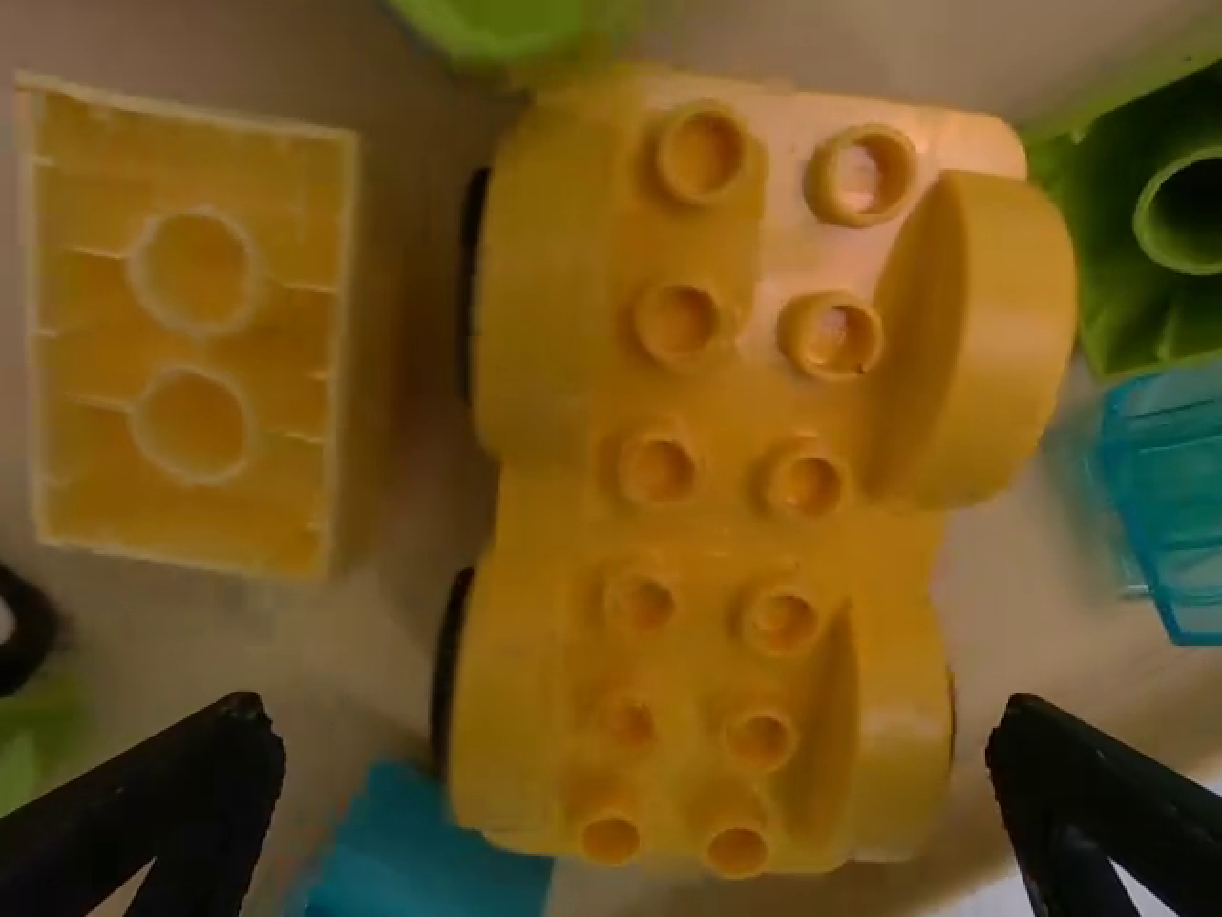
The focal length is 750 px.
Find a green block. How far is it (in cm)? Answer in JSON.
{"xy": [1146, 285], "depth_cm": 9.0}
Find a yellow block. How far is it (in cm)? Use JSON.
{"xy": [277, 323], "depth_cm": 7.8}
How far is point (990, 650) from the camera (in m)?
0.115
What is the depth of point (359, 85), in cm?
9.1
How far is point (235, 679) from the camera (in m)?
0.115
